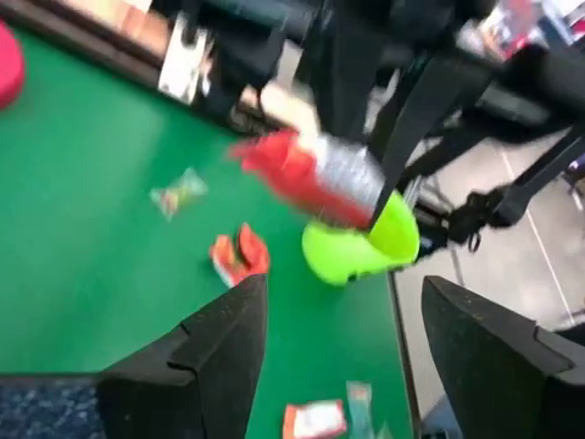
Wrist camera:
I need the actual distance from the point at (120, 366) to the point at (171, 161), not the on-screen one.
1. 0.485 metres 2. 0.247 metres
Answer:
1.
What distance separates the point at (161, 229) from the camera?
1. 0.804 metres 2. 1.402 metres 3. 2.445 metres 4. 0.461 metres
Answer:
4.
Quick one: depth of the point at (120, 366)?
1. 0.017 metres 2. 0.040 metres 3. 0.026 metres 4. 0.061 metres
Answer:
4.
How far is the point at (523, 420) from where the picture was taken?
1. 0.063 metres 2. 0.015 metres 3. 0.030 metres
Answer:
1.
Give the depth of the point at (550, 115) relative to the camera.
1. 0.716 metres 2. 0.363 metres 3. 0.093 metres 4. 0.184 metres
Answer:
4.
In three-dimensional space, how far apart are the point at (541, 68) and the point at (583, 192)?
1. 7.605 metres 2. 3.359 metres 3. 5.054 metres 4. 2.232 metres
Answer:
3.
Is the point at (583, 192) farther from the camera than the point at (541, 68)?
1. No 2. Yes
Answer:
2.
